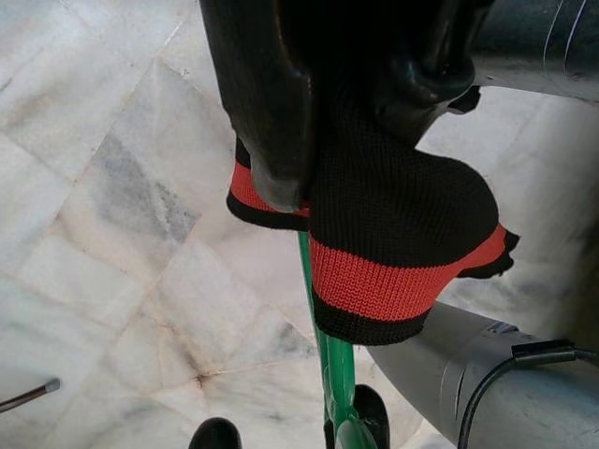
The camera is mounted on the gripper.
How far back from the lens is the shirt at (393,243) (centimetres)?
Close to 6.1 cm.
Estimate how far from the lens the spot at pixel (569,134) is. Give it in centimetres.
81.3 cm.
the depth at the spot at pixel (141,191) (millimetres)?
It's roughly 786 mm from the lens.
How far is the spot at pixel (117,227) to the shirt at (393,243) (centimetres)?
Close to 84.7 cm.
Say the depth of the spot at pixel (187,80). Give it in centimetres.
About 73.2 cm from the camera.
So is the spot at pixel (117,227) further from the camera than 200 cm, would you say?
No.
